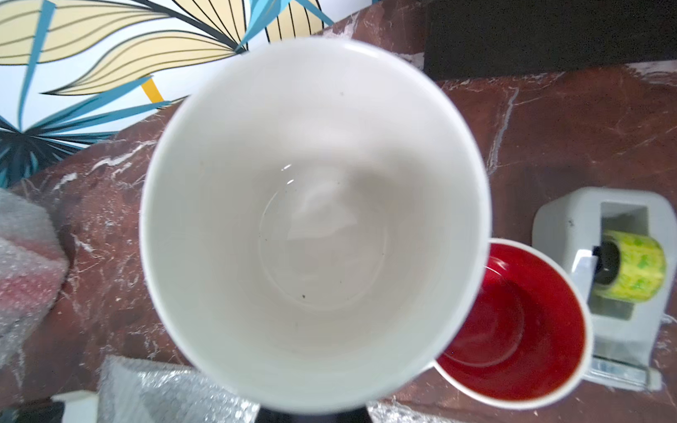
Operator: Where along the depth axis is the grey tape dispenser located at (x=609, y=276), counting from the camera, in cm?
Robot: Roughly 18.6 cm from the viewpoint.
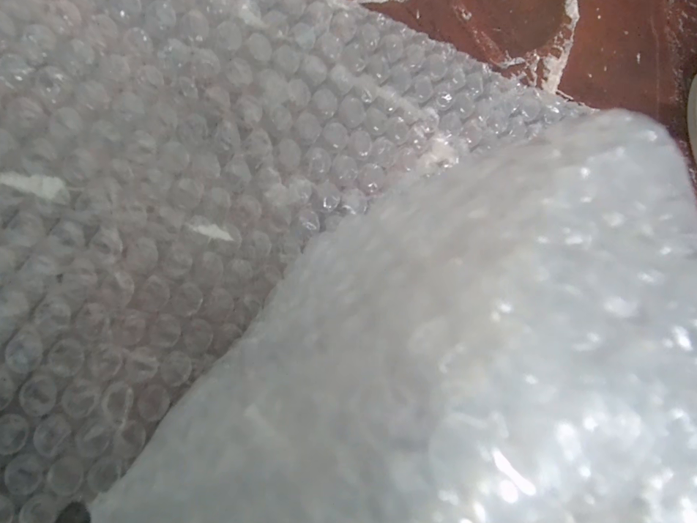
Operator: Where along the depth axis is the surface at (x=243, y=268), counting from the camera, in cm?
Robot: Roughly 14.7 cm from the viewpoint.
